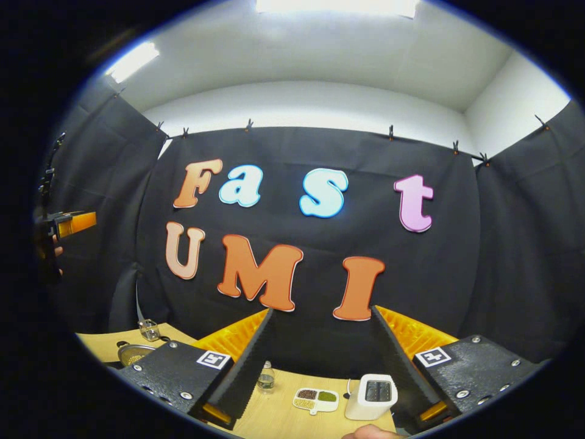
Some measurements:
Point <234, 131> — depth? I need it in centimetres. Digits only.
94.1
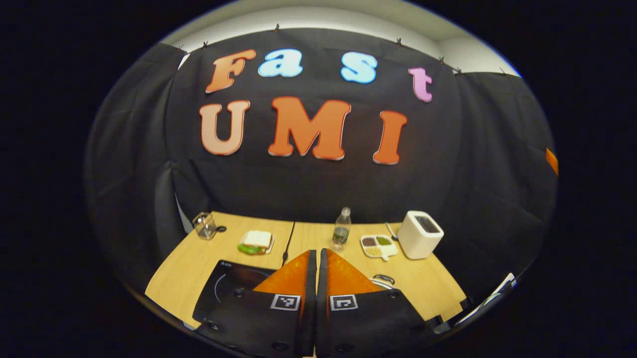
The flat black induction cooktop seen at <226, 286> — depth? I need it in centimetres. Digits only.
27.7
